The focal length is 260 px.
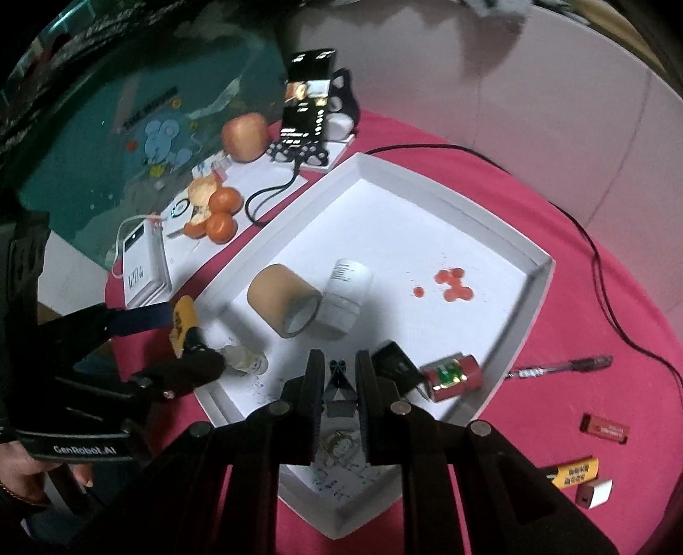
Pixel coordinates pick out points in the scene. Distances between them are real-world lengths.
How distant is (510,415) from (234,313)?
0.960ft

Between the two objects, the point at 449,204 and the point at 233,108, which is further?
the point at 233,108

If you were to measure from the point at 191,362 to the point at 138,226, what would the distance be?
1.228 ft

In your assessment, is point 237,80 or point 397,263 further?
point 237,80

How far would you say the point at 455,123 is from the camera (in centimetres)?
29.2

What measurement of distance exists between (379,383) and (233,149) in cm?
41.7

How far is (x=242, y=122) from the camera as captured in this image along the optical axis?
0.335 meters

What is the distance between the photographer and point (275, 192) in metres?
0.345

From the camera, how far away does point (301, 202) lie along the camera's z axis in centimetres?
27.7

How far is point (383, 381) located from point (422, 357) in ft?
0.430

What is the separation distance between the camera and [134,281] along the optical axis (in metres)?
0.281

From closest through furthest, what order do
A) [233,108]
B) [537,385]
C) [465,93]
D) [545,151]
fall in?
1. [537,385]
2. [545,151]
3. [465,93]
4. [233,108]

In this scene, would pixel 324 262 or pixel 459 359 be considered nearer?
pixel 459 359

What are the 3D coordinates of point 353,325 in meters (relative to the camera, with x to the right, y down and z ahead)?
(0.013, 0.035, 0.240)

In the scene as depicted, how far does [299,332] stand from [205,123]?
1.307 ft

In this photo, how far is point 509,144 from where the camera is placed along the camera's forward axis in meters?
0.249

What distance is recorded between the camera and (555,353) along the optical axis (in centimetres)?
18.3

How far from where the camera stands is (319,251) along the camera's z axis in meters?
0.283

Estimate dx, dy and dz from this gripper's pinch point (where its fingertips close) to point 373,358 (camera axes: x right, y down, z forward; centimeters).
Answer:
(2.6, 1.9, 7.4)

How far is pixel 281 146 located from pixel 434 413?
36.7cm

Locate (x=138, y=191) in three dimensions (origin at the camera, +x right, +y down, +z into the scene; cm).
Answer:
(-35.4, -17.1, 33.9)

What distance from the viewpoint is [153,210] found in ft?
1.271

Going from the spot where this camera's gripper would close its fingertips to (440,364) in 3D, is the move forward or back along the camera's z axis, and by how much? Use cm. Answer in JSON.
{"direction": "forward", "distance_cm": 6.1}

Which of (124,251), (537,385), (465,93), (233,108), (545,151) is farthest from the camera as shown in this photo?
(233,108)

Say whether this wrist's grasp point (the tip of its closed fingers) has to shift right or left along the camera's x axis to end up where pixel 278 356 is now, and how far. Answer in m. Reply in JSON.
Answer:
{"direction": "left", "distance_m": 0.059}

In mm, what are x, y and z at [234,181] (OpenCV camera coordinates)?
(-171, -174, 381)

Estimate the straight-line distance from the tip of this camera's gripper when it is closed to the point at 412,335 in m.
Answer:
0.115
